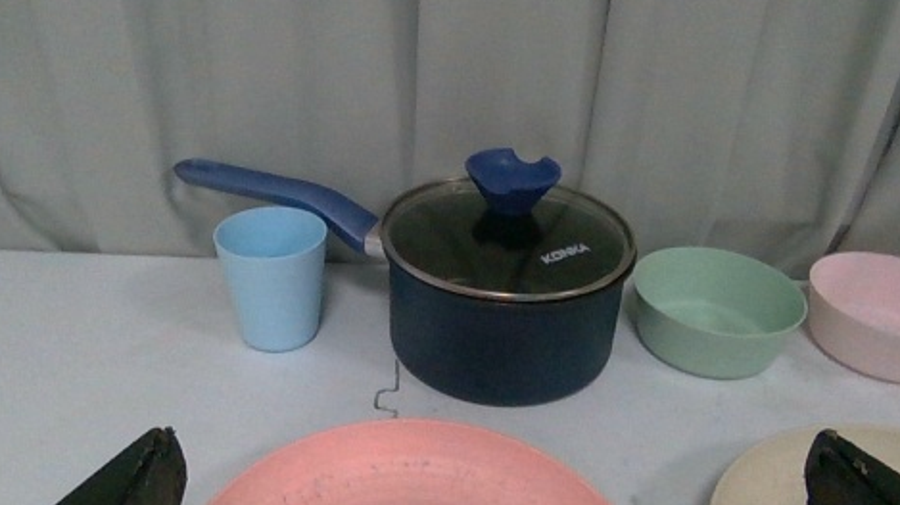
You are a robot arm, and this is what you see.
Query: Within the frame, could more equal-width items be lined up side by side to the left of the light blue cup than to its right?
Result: no
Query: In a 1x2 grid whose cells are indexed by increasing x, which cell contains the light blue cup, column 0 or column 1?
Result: column 0
